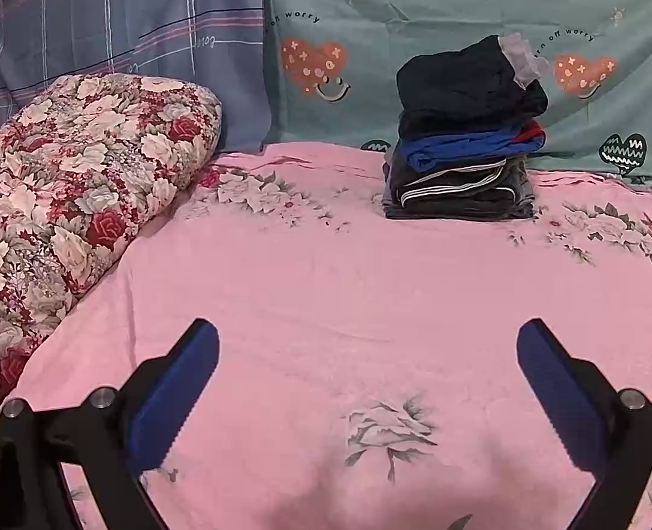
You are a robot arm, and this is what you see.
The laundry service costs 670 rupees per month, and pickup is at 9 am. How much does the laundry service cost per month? The laundry service costs 670 rupees per month.
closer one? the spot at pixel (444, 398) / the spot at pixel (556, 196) the spot at pixel (444, 398)
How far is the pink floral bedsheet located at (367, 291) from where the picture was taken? ~435 millimetres
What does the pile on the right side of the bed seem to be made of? It seems to be made of soft fabric.
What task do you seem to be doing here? Folding and stacking clothes
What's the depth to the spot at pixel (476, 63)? ~440 millimetres
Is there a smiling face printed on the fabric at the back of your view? Yes, there is a smiling face printed next to a heart on the greenish fabric.
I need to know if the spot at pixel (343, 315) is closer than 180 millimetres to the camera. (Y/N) N
